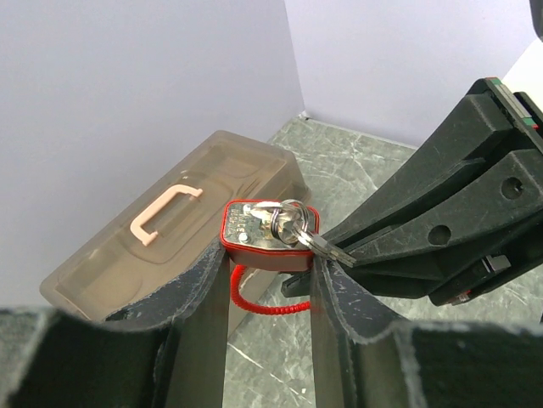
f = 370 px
Q: If you stretched a string from point (222,59) straight to point (126,212), how long would it be in centimeters?
A: Just about 40.3 cm.
Q: How much distance separates the camera from point (126,212) in centimeters?
A: Point (126,212) sits about 59.9 cm away.
Q: camera to point (222,59) distance pls
(in centimeters)
A: It's about 79.9 cm away.
Q: How far away from the viewer does point (339,313) sit in centimeters?
A: 7.6 cm or so.
Q: Is point (308,163) or is point (257,284) the farther one from the camera?
A: Point (308,163) is deeper.
Q: Okay, how far behind point (98,120) does point (358,127) sit in centimeters?
A: That's about 34.9 cm.
Q: Between point (358,127) and point (257,284), how far is it in centimeters?
A: Looks like 95.9 cm.
Q: Find the distance between point (308,163) and point (339,313). (in centimeters)
A: Looks like 84.6 cm.
